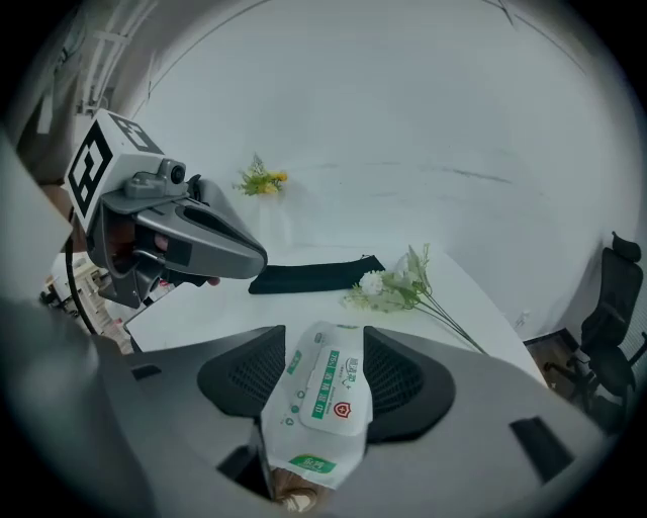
### distance from camera to the spot at pixel [387, 211] in cm? No need to be exact.
50

### distance from the spot at pixel [356, 286] to the spot at pixel [344, 123] in cm? No need to be exact.
51

### Depth-wise, which is further back, the spot at pixel [389, 163] or the spot at pixel [195, 325]?
spot at pixel [389, 163]

### What's the camera's distance to the spot at pixel [356, 286] in cm? No need to be exact.
30

### I'd like the distance from the camera to the spot at pixel [344, 123]. (Unit: cm) No need to be exact.
41

